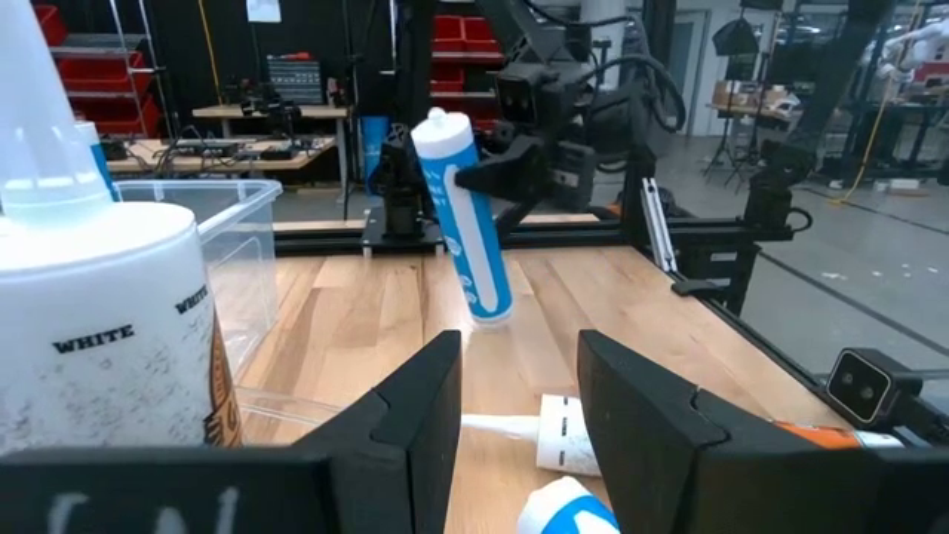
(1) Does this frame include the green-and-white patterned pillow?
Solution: no
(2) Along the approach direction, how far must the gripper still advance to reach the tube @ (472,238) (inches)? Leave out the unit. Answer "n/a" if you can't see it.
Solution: 12.1
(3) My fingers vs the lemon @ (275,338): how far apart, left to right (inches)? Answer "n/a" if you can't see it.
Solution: n/a
